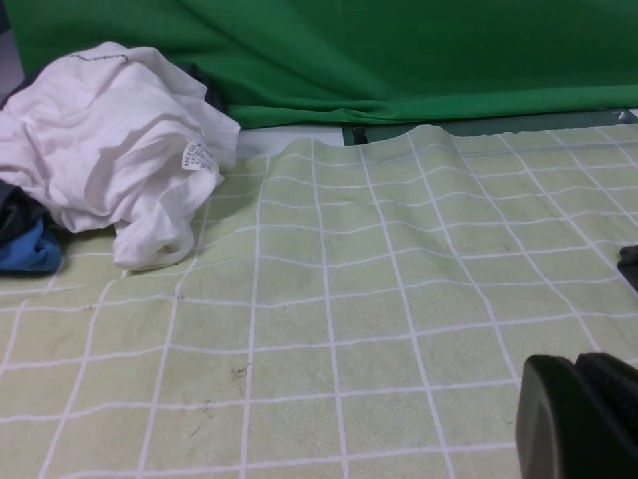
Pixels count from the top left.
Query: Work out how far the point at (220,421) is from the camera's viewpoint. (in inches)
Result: 11.9
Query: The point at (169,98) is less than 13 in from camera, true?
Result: nope
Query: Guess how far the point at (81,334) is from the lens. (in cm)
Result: 36.2
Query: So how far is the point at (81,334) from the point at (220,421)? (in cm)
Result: 11.5
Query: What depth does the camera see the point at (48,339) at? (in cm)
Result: 36.1
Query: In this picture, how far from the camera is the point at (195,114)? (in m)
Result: 0.508
